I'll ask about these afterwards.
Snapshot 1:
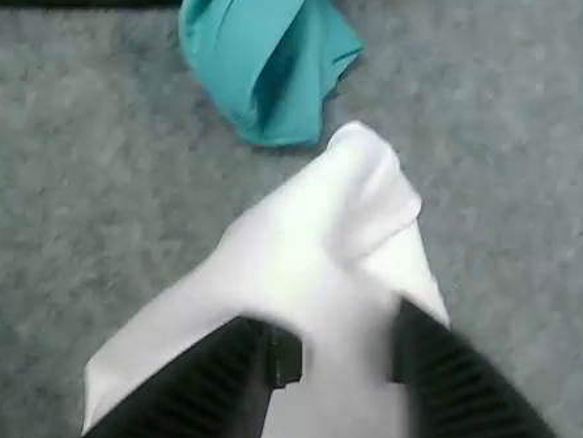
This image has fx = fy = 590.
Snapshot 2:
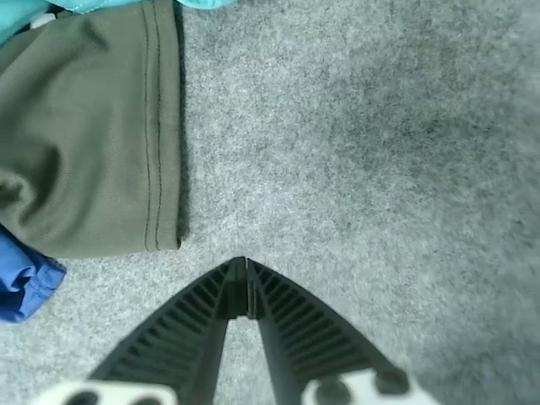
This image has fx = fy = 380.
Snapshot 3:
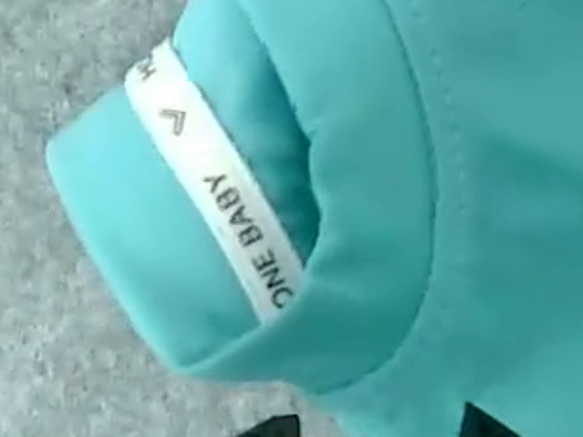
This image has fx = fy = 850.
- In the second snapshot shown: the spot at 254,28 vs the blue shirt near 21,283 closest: the spot at 254,28
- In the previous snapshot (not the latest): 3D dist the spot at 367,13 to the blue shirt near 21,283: 26.1 cm
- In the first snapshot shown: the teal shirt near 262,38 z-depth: 21.6 cm
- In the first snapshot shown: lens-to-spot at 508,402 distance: 9.2 cm
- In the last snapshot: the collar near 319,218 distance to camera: 13.9 cm
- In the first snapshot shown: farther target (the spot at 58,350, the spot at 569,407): the spot at 569,407
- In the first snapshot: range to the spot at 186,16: 21.6 cm
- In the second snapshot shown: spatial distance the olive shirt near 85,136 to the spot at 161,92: 5.3 cm
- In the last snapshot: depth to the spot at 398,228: 13.7 cm
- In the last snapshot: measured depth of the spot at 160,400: 17.8 cm
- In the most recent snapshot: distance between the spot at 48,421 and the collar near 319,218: 9.0 cm
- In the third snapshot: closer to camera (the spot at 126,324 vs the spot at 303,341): the spot at 303,341
